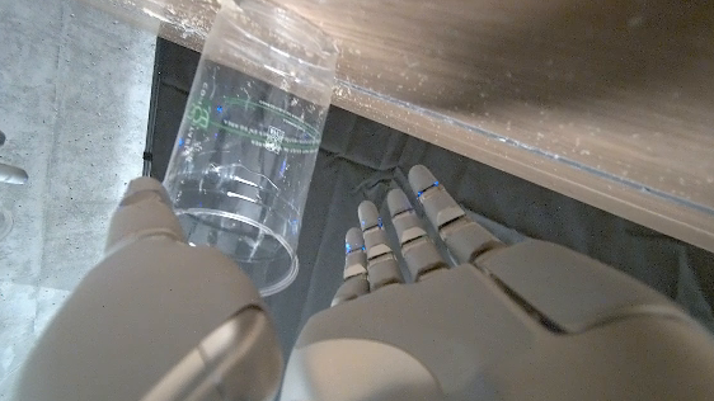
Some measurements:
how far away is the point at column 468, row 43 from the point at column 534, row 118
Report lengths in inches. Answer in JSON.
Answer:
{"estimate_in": 2.6}
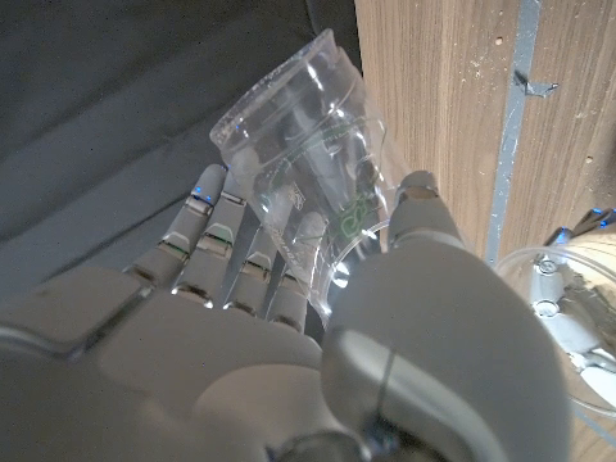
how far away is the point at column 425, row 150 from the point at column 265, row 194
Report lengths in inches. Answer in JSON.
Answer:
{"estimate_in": 18.4}
